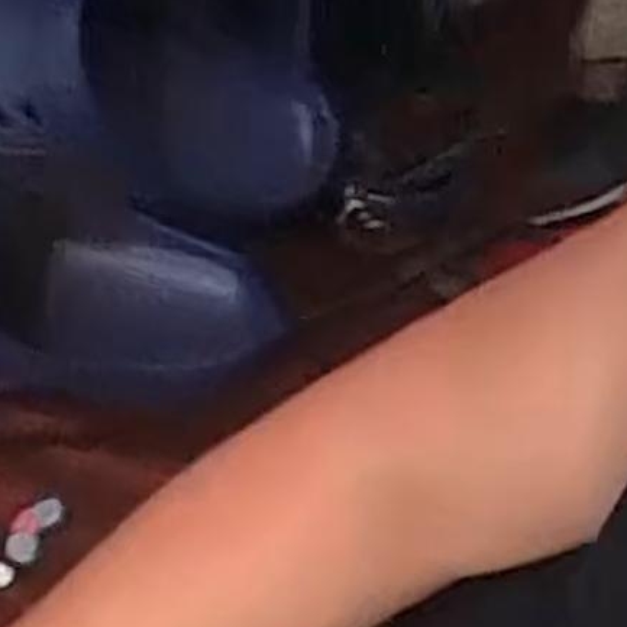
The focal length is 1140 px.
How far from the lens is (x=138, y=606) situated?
1.295ft

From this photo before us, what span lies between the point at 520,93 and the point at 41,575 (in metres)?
0.59

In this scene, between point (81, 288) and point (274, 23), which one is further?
point (274, 23)

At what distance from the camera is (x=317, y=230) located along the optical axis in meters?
0.62

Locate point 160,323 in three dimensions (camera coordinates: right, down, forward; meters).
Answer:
(-0.078, 0.005, 0.581)

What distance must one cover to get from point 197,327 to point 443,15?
346 millimetres

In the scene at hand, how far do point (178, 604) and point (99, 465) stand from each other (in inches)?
7.58

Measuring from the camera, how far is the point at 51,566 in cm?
54.4

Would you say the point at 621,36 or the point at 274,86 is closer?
the point at 274,86

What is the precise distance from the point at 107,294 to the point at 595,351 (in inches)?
12.11

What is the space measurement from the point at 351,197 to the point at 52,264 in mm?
167

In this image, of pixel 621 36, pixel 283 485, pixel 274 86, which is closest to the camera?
pixel 283 485

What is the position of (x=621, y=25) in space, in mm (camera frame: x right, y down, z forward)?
(226, -211, 900)

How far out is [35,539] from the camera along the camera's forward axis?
54.6 cm

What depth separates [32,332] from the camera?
55.1cm

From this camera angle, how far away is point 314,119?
2.043 feet

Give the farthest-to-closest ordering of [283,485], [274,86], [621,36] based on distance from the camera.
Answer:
[621,36] > [274,86] > [283,485]

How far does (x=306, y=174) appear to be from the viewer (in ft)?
2.03

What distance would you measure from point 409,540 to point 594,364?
0.295 feet

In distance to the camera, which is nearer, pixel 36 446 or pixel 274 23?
pixel 36 446

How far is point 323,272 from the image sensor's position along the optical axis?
618 mm

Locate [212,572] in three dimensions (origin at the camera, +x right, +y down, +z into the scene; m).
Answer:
(-0.035, 0.090, 0.389)

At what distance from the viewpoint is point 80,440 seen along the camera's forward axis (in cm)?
58.3
